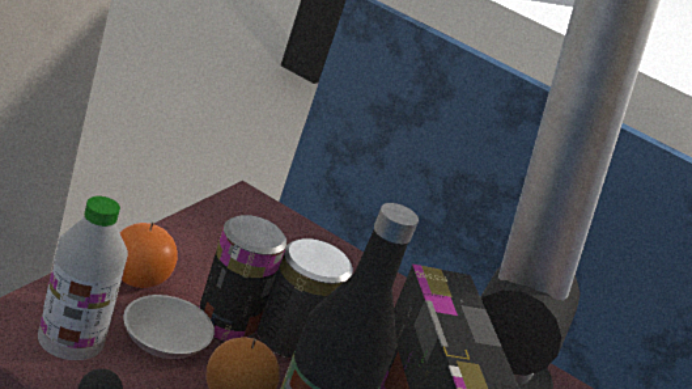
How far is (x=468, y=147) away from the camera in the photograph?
137.6 centimetres

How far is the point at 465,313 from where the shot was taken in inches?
37.74

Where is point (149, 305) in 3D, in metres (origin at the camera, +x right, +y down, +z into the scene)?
(-0.201, 0.114, 1.049)

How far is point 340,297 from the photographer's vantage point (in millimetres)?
798

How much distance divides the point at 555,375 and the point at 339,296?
0.499 m

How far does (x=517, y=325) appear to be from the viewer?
1049mm

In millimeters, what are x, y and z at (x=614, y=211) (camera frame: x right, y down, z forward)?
(342, 22, 1305)

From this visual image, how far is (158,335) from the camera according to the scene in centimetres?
103.4

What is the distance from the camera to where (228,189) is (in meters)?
1.339

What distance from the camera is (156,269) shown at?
3.501 ft

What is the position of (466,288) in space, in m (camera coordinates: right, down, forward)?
(0.117, 0.092, 0.999)

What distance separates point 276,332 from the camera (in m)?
1.060

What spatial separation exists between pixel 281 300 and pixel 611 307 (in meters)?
0.511

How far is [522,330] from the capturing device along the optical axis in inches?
41.29
